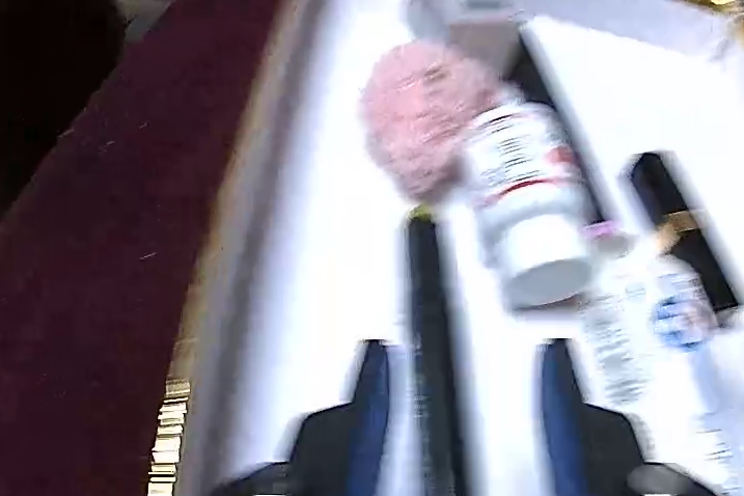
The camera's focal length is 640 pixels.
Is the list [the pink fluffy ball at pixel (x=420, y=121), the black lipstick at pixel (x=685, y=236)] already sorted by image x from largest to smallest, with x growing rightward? No.
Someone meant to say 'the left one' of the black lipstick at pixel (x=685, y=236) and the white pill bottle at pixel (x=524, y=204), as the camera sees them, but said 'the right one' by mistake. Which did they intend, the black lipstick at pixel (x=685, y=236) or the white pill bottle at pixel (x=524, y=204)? The white pill bottle.
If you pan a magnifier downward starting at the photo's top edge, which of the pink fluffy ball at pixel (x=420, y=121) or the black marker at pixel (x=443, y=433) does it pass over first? The pink fluffy ball.
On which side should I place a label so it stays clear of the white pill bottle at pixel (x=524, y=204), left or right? Left.
